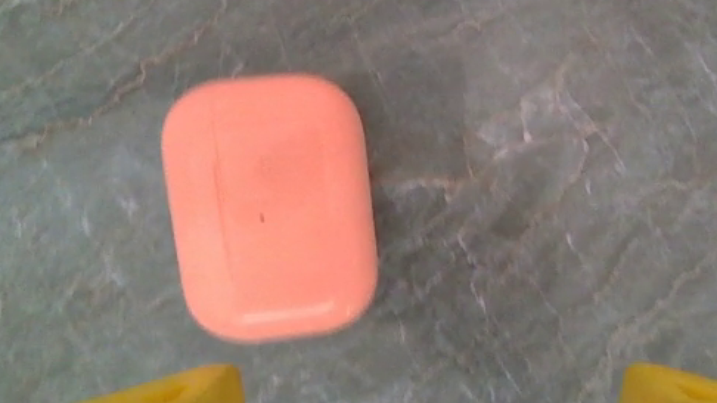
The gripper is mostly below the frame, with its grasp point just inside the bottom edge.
What do the fingertips have to move, sideways, up/down and forward/back, to reach the coral case seen at (270, 208) (cm)? Use a full sentence. The end effector reaches the coral case seen at (270, 208) with its fingertips after moving 3.4 cm left, 1.1 cm up and 4.0 cm forward.
